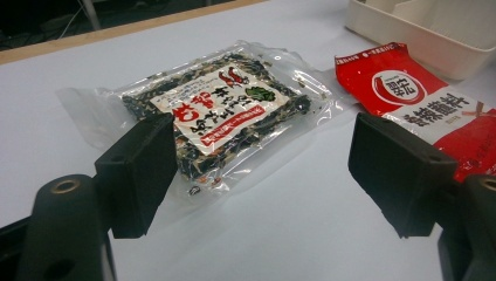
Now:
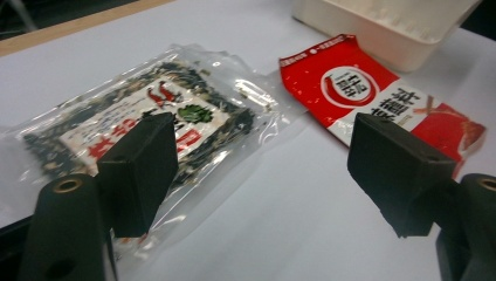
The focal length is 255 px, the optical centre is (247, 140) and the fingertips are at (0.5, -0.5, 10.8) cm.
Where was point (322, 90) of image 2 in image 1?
[373, 87]
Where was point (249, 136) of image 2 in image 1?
[306, 116]
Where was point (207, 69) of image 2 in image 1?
[269, 61]
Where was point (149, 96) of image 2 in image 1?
[220, 77]
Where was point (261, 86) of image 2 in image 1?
[317, 78]
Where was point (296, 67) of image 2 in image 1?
[349, 66]
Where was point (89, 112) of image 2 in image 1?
[172, 84]
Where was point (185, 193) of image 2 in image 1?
[250, 153]
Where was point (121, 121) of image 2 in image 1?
[198, 93]
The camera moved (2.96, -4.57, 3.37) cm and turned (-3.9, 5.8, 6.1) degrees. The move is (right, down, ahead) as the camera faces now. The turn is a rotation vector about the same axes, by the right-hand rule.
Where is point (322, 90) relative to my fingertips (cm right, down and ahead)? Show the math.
Same point in image 1: (373, 87)
Lens distortion: small
With the camera's turn undone = (373, 87) rotated by (3.9, -5.8, -6.1) degrees = (337, 60)
Shift in y = 60 − 90 = -30 px
Pixels from centre = 60 − 140 = -80 px
Depth = (focal length × move down − pixels from centre × move ahead) / shift = (255 × (-4.57) − (-80) × 3.37) / (-30) = (-1165.35 − (-269.6)) / (-30) = -895.75 / (-30) = 29.9 cm
Right of the camera = (x − centre x) × depth / focal length = (322 − 247) × 29.9 / 255 = 8.8 cm
Down from the camera = (y − centre y) × depth / focal length = (90 − 140) × 29.9 / 255 = -5.9 cm
Offset = (right, down, depth) − fingertips = (8.8, -5.9, 29.9) − (0.5, -0.5, 10.8) = (8.3, -5.4, 19.1) cm
Would closing now pinch that exact spot? no
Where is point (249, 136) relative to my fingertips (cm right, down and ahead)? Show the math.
Same point in image 1: (306, 116)
Lens distortion: small
With the camera's turn undone = (306, 116) rotated by (3.9, -5.8, -6.1) degrees = (276, 94)
Shift in y = 94 − 136 = -42 px
Pixels from centre = 94 − 140 = -46 px
Depth = (focal length × move down − pixels from centre × move ahead) / shift = (255 × (-4.57) − (-46) × 3.37) / (-42) = (-1165.35 − (-155.02)) / (-42) = -1010.33 / (-42) = 24.1 cm
Right of the camera = (x − centre x) × depth / focal length = (249 − 247) × 24.1 / 255 = 0.2 cm
Down from the camera = (y − centre y) × depth / focal length = (136 − 140) × 24.1 / 255 = -0.4 cm
Offset = (right, down, depth) − fingertips = (0.2, -0.4, 24.1) − (0.5, -0.5, 10.8) = (-0.3, 0.1, 13.3) cm
Would closing now pinch that exact spot? no
